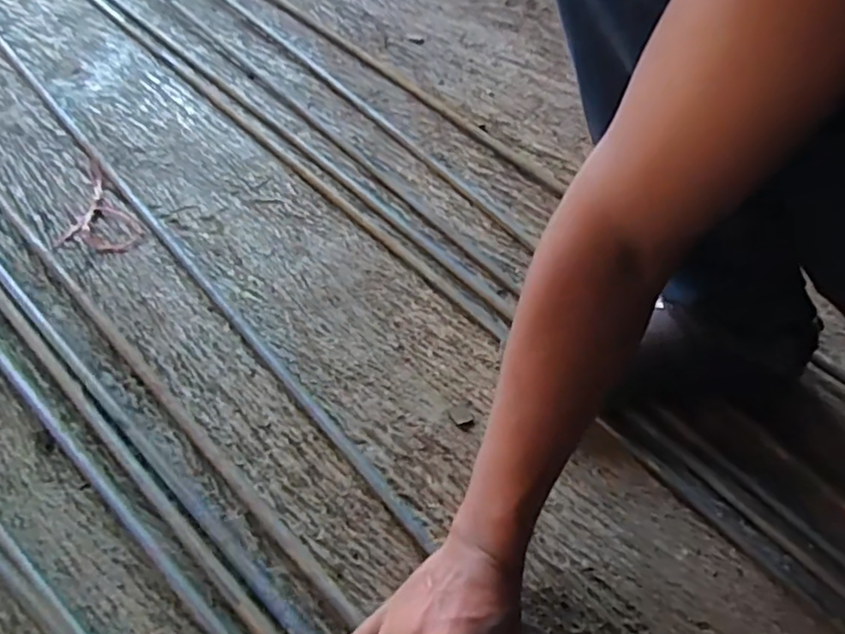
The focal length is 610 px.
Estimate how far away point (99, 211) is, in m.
0.692
